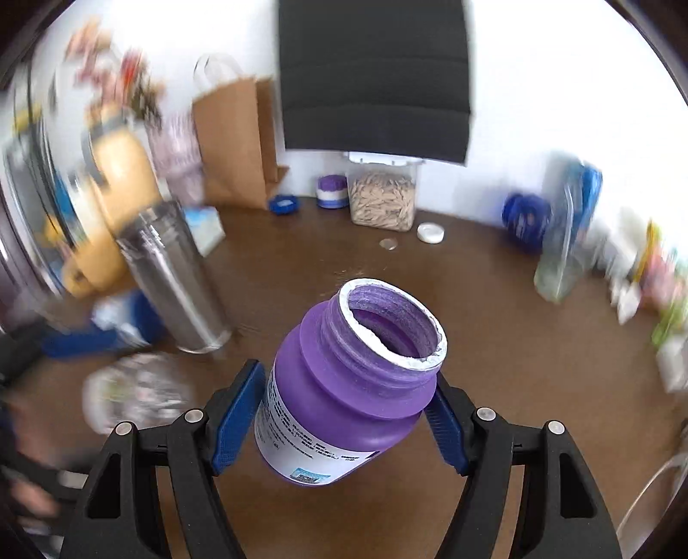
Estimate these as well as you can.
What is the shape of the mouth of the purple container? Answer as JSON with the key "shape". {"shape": "round"}
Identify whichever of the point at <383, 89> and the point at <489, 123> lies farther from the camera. The point at <489, 123>
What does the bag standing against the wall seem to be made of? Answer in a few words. Brown paper
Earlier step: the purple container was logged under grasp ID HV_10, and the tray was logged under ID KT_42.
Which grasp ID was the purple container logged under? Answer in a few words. HV_10
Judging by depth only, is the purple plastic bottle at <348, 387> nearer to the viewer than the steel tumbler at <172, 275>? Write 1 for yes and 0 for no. 1
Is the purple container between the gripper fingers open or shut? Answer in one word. Open
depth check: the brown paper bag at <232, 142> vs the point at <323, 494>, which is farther The brown paper bag at <232, 142>
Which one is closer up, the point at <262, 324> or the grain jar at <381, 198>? The point at <262, 324>
